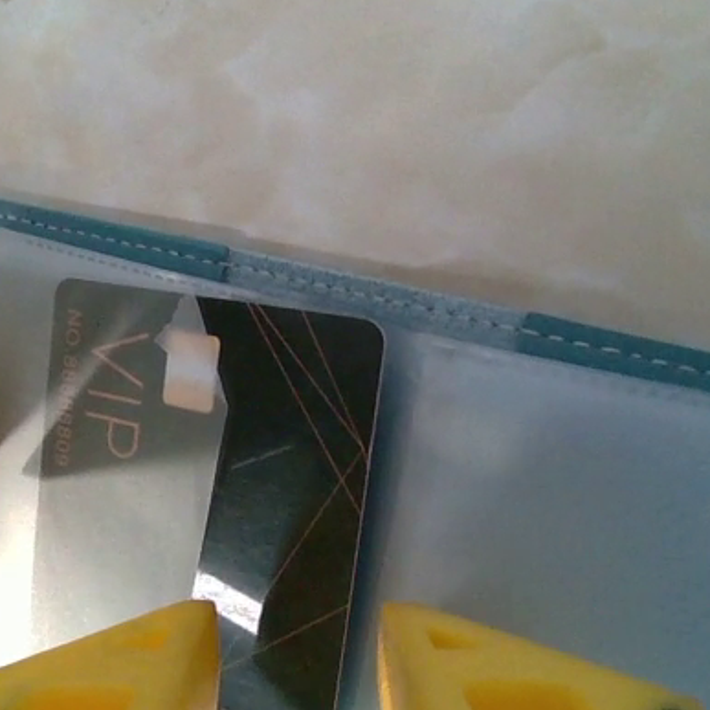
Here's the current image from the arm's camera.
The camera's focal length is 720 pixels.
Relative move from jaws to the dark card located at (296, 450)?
Left by 0.0 centimeters, then up by 1.9 centimeters, then forward by 1.6 centimeters
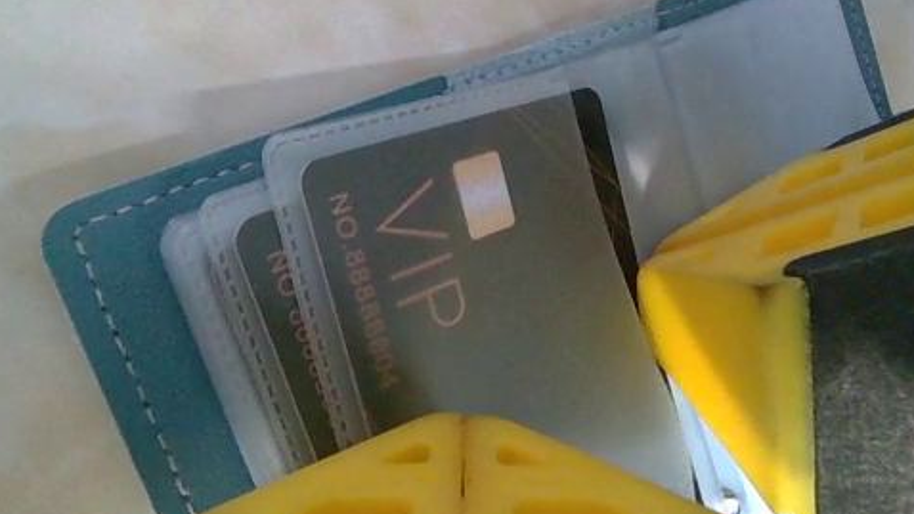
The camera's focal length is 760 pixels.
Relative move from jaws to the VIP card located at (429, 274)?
Left by 0.4 centimeters, then up by 1.7 centimeters, then forward by 1.5 centimeters
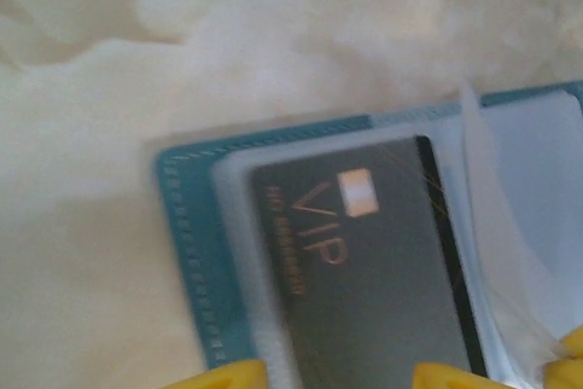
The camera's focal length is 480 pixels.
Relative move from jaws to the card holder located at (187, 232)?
Left by 3.4 centimeters, then up by 2.1 centimeters, then forward by 2.4 centimeters
